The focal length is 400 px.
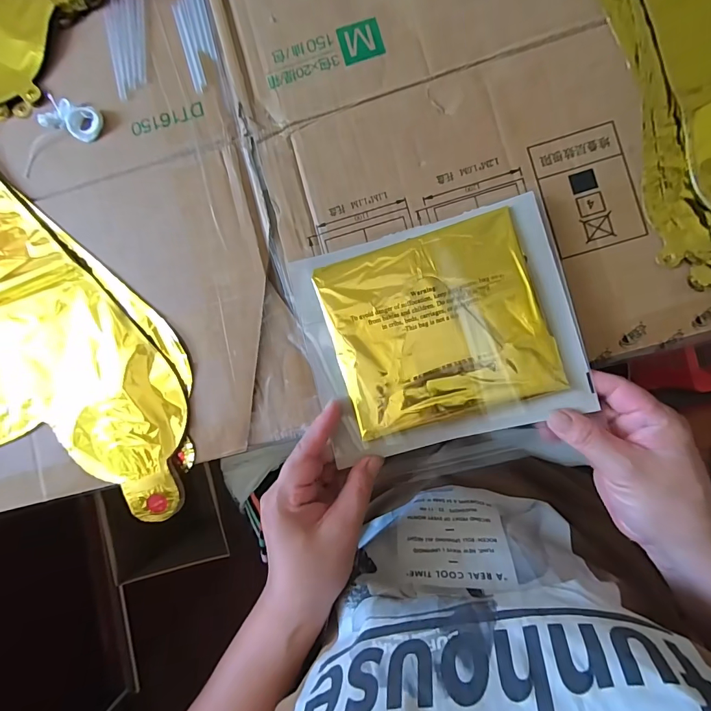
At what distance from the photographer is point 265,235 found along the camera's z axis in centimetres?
32.5

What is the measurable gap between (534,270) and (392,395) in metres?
0.14

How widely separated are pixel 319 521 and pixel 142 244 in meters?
0.26

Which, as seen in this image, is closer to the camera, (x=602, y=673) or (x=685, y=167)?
(x=602, y=673)

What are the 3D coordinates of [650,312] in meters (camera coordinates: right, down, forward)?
(0.218, -0.032, 0.294)

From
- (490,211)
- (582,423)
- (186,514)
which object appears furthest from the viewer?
(186,514)

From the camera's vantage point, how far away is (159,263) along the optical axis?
0.33 m

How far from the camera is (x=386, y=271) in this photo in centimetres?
30.3

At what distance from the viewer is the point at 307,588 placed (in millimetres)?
260

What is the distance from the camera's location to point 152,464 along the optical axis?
0.32 m

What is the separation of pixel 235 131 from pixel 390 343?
0.725 ft

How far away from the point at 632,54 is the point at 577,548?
394 millimetres

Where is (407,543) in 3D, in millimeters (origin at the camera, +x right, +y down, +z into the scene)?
(43, 154, 329)

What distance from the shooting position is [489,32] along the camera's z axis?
311 mm

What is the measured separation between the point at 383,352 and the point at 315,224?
11.8 centimetres

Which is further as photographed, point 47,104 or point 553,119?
point 47,104

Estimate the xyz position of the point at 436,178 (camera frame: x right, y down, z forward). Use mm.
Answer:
(64, -139, 313)

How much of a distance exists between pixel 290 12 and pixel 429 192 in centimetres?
19.7

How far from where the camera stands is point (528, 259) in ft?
0.96

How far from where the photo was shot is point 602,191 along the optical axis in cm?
30.0

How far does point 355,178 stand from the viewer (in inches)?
12.53

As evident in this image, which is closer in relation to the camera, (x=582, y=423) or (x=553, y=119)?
(x=582, y=423)

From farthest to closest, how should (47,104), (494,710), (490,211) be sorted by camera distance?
(47,104)
(490,211)
(494,710)
